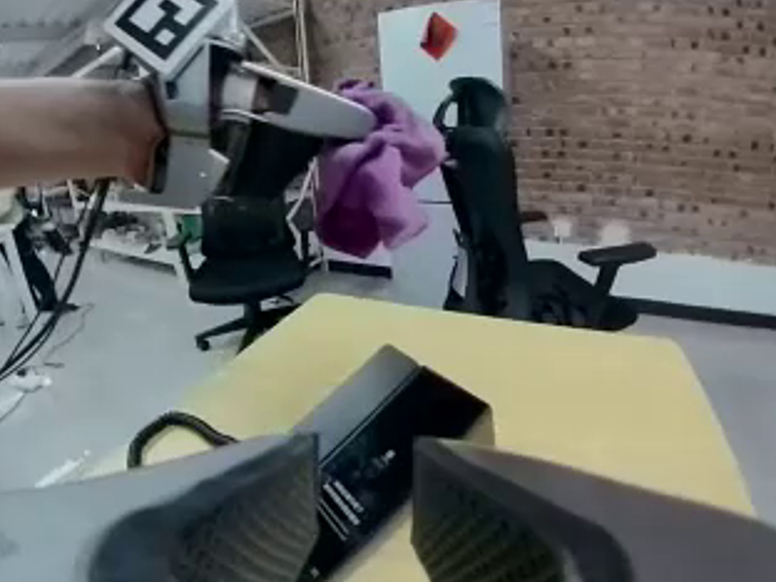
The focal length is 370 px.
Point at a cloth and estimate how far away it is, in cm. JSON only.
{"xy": [371, 175], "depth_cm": 22.9}
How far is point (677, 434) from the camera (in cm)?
30.5
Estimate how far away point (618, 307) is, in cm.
107.6
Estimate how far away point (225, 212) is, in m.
1.77
